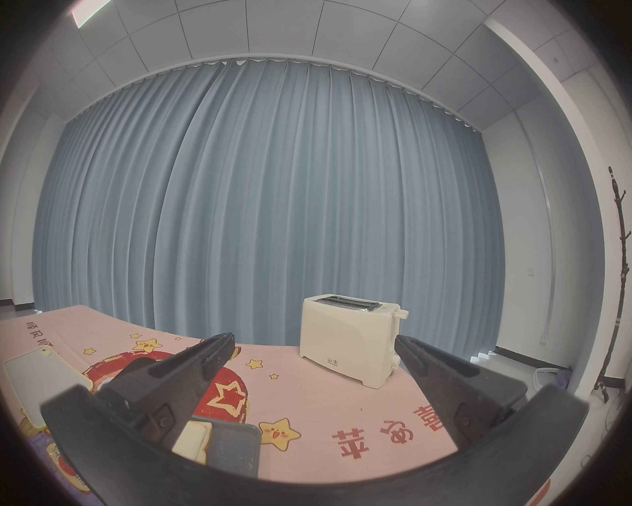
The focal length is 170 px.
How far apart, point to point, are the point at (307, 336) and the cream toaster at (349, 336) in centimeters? 12.0
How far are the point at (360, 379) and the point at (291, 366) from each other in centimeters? 16.0
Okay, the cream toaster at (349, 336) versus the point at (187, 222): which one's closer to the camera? cream toaster at (349, 336)
